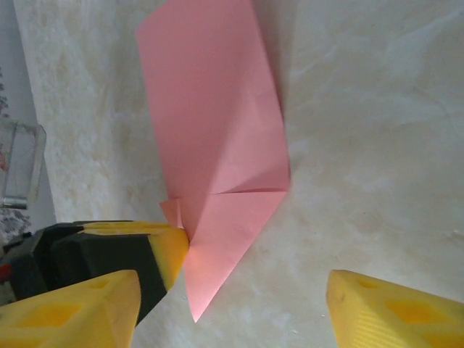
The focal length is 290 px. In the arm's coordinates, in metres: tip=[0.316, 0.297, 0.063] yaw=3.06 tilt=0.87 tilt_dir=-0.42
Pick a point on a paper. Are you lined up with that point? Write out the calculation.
Paper: at (214, 109)
Where the gripper would land if lowered straight down: (319, 240)
Gap right in the image ≈ -0.070 m
Gap up in the image ≈ 0.059 m
Image right, in the arm's axes = (cos(yaw), sin(yaw)) = (cos(3.06), sin(3.06)) = (-0.997, 0.082)
Image up, in the arm's axes = (-sin(yaw), cos(yaw)) = (-0.082, -0.997)
Move = gap right × image right + gap up × image up = -0.070 × (-0.997, 0.082) + 0.059 × (-0.082, -0.997) = (0.065, -0.065) m
Target = tip + move = (0.316, 0.297) + (0.065, -0.065) = (0.381, 0.232) m
Length of the move = √(0.065² + (-0.065)²) = 0.092 m
Lined up (within 0.02 m)? 0.092 ≥ 0.02, so no
